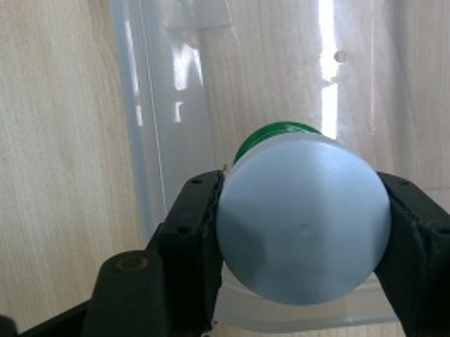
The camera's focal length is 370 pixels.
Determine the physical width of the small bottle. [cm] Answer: 4.1 cm
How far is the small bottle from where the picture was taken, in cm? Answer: 8.5 cm
